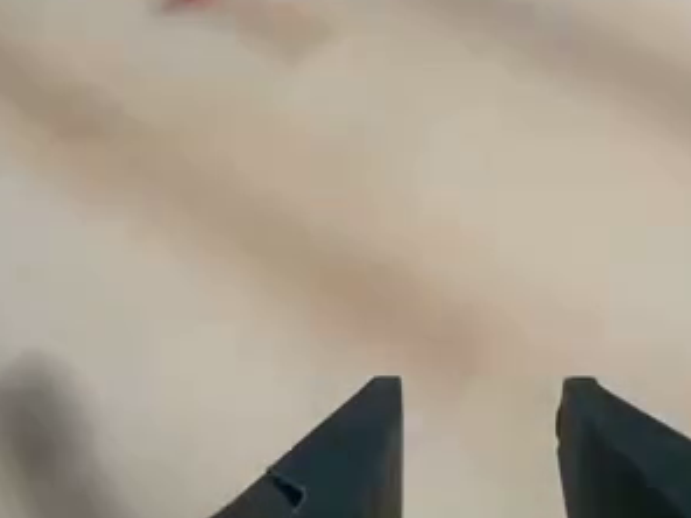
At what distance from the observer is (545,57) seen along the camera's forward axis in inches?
12.02

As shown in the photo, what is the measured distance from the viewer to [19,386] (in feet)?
1.008

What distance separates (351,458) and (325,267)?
216 mm

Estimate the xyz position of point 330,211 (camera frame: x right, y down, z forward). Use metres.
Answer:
(-0.005, -0.019, 0.302)

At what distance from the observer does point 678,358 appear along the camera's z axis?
9.59 inches

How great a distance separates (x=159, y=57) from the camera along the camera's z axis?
1.178 ft

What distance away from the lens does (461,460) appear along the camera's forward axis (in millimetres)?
250

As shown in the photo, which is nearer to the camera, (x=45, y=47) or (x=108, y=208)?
(x=108, y=208)

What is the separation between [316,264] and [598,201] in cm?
10.9

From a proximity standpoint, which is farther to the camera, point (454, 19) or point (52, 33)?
point (52, 33)

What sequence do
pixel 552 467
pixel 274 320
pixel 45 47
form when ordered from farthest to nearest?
1. pixel 45 47
2. pixel 274 320
3. pixel 552 467

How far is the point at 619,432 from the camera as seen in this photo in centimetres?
8.3

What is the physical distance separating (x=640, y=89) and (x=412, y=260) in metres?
0.112

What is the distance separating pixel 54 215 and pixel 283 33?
127 millimetres

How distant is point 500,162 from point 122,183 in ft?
0.528

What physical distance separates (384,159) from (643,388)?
13.3 centimetres

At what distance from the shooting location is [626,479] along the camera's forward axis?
3.04 inches

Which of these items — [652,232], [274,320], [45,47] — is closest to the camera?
[652,232]

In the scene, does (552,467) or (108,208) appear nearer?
(552,467)

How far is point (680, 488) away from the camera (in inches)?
2.70

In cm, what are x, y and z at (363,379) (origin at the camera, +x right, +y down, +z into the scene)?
(0.7, 4.3, 27.1)

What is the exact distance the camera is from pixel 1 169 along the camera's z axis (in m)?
0.356

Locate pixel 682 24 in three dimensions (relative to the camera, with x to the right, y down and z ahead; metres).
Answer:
(0.136, -0.094, 0.294)
